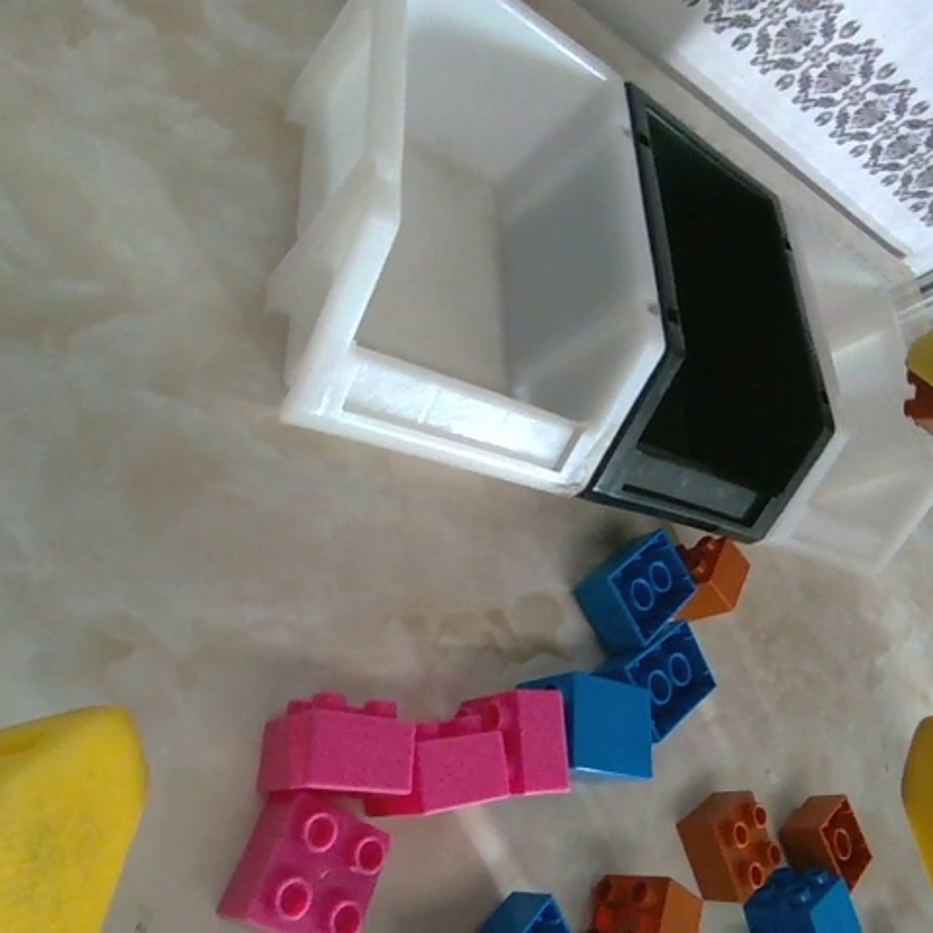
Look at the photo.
To point straight at the pink lego at (311, 860), the robot's hand shifts in its camera picture down.
Measured sideways from the fingers, the position of the blue lego at (636, 591) is 0.05 m to the right.
The orange brick at (731, 850) lies to the gripper's right.
